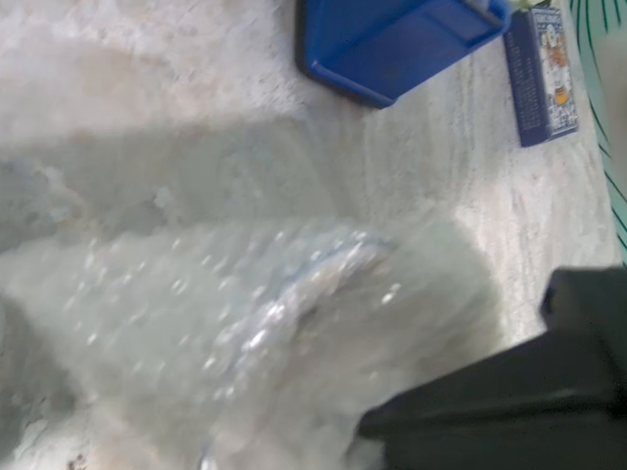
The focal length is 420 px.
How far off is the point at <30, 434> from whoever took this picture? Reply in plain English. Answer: The depth is 10.7 centimetres.
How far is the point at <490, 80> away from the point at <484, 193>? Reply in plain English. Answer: Roughly 8.0 centimetres in a straight line.
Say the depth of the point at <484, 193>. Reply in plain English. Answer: Its depth is about 31.8 centimetres.
